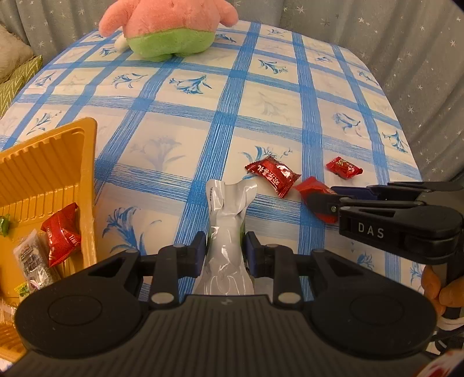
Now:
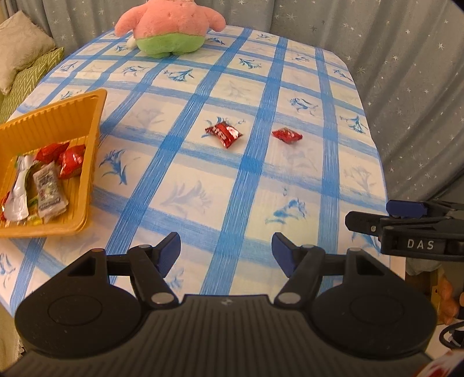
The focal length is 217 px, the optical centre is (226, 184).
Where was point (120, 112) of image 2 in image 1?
[117, 145]
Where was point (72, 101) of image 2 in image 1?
[46, 139]
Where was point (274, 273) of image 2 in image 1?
hidden
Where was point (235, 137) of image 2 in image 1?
[290, 179]
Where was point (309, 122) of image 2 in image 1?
[358, 145]
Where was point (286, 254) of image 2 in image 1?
on the gripper
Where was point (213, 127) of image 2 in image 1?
[257, 165]
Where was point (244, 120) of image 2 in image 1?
[291, 150]
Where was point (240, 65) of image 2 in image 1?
[263, 68]
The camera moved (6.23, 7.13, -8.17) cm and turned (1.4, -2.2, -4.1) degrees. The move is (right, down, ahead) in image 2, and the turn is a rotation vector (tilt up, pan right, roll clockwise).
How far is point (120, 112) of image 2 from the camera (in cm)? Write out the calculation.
In image 1: (117, 145)
Lens distortion: too large to triangulate
Depth by eye ≈ 32.5 cm
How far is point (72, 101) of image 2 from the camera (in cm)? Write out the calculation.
In image 1: (46, 139)
Lens distortion: too large to triangulate
Depth by eye ≈ 24.5 cm
